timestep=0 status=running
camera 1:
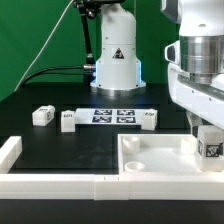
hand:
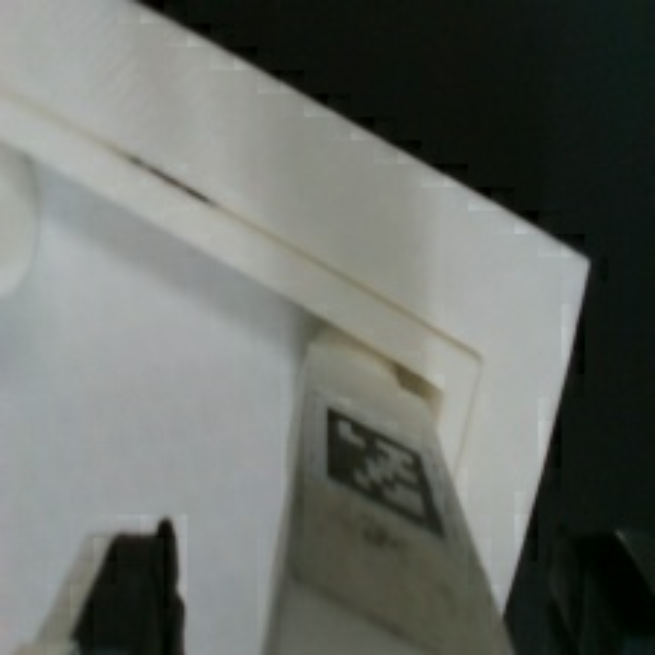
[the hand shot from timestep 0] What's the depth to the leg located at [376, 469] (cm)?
8.7 cm
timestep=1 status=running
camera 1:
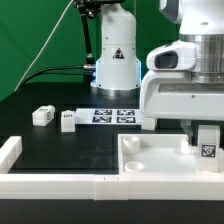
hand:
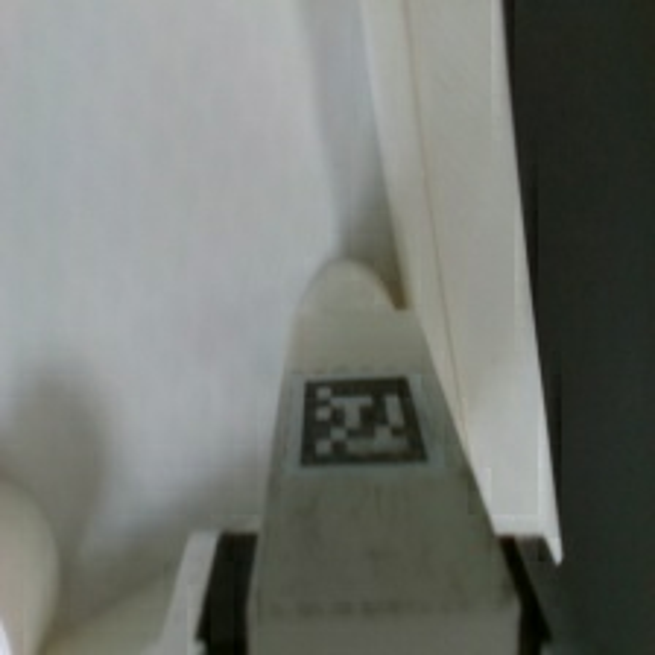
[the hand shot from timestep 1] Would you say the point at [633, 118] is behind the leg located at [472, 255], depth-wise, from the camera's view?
yes
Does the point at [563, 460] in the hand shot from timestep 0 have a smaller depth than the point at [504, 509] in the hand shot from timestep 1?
no
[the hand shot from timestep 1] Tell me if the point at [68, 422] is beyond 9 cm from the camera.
yes
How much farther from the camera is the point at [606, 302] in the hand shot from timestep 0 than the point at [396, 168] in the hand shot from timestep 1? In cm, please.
3.2 cm
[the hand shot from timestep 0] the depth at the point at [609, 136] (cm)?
13.3 cm
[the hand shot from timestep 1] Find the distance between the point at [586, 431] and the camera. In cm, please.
15.1 cm
